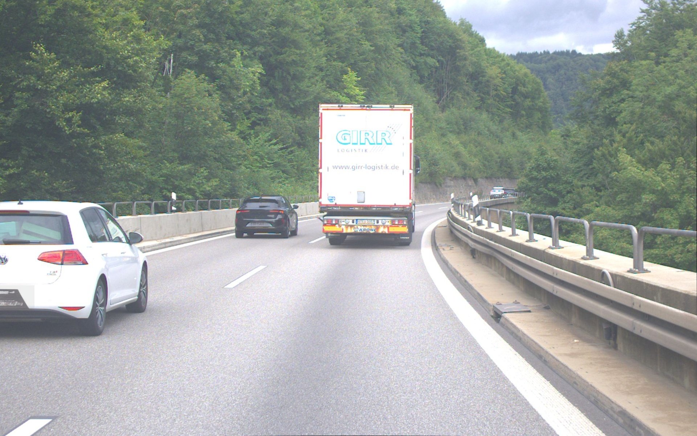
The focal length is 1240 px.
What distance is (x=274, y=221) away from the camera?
39.7 metres

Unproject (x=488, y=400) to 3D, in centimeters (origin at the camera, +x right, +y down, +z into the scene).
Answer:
(106, 138, 929)

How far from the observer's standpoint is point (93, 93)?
36.8m

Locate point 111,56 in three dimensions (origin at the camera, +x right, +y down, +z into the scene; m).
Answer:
(-7.09, -4.71, 37.54)

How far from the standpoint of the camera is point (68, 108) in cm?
3522

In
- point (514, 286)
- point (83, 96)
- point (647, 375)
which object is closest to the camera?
point (647, 375)

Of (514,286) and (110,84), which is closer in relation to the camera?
(514,286)

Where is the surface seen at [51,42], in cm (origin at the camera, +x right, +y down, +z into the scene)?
(-908, -521, 3825)

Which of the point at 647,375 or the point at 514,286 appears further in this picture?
the point at 514,286

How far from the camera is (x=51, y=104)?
35.9m

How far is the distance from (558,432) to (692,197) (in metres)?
43.8

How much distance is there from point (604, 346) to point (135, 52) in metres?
28.9

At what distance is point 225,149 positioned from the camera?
5783 cm

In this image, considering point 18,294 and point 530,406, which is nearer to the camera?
point 530,406

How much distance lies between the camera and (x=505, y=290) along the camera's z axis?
18062 mm

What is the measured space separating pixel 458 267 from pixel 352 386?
52.4 feet

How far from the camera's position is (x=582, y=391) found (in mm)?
9733

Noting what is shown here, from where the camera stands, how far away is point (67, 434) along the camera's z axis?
25.7 ft

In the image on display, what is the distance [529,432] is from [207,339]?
5521 millimetres

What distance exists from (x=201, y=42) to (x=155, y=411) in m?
53.4

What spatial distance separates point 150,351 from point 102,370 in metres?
1.21

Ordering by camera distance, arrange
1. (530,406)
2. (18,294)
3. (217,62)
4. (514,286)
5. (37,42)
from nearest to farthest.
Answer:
(530,406)
(18,294)
(514,286)
(37,42)
(217,62)

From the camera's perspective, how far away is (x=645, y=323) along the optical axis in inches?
387
